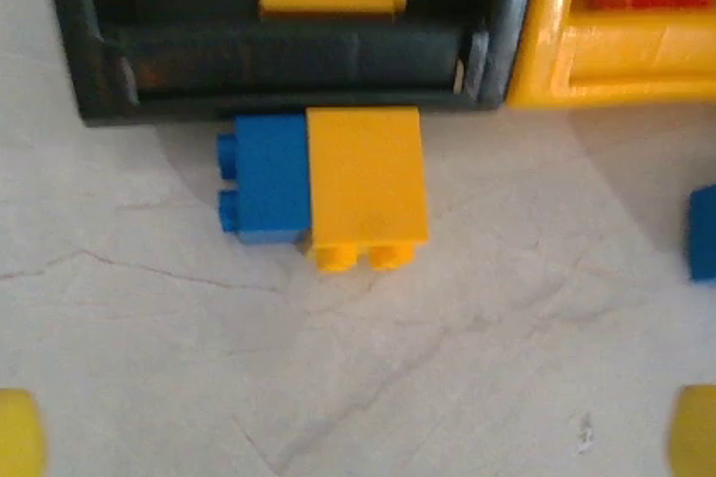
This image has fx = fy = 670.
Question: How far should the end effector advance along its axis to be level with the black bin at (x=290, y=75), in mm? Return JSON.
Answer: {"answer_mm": 107}

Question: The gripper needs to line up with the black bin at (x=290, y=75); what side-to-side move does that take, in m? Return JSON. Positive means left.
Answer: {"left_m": 0.016}

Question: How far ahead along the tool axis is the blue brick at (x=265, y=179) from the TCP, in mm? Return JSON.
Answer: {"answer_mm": 93}

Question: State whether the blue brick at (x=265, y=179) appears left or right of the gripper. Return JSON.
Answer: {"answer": "left"}

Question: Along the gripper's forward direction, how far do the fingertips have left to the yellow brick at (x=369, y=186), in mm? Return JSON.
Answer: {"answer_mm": 94}

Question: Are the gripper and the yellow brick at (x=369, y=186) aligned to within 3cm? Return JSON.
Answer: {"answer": true}

